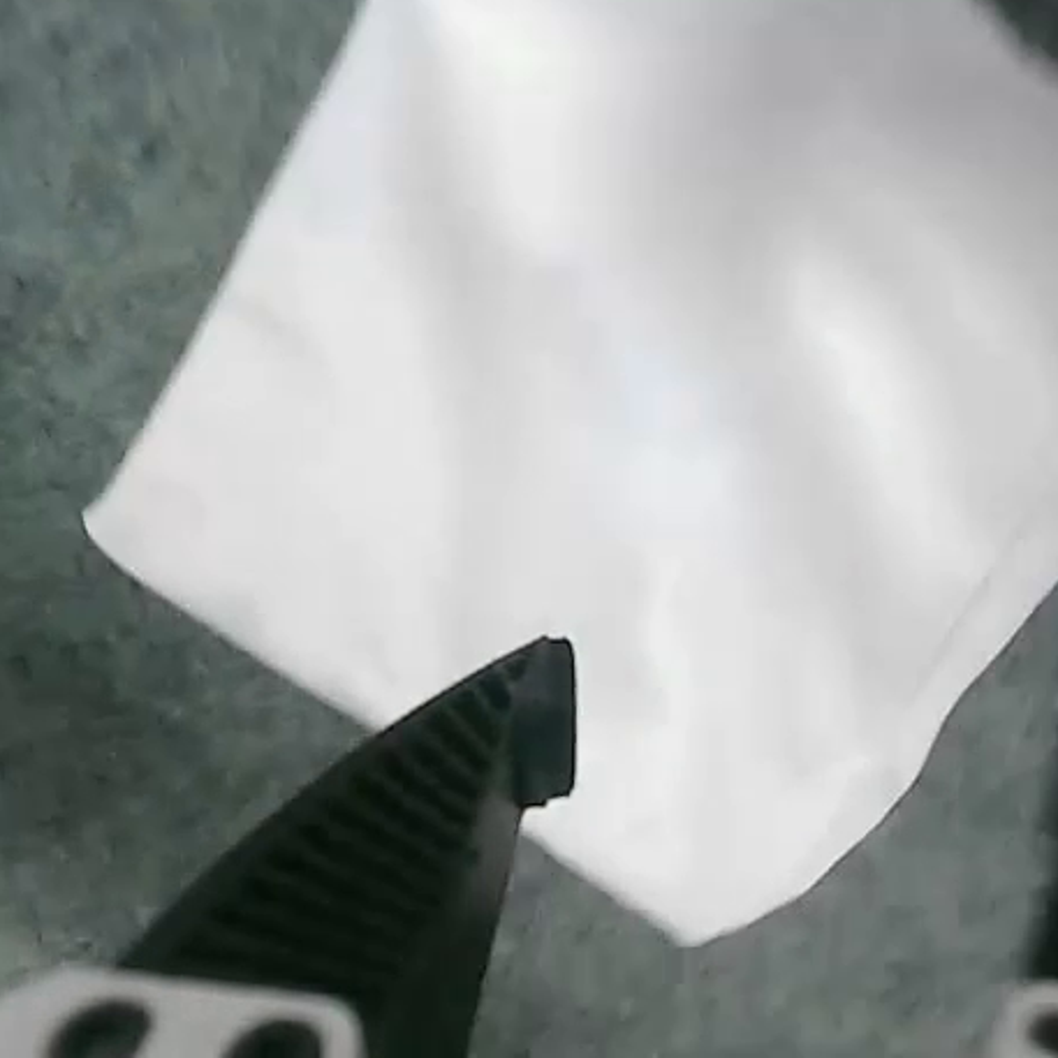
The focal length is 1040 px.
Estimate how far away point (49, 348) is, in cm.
20.4
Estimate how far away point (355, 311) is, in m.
0.195
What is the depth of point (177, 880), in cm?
24.1
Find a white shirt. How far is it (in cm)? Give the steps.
Pixel: (698, 390)
Endpoints: (311, 112), (1041, 599)
Apparent size = √((1041 − 311)² + (599 − 112)²) = 878 px
Actual size ≈ 16.0 cm
Distance from the camera = focal length × actual size / apparent size = 1040 × 16.0 / 878 = 19.0 cm
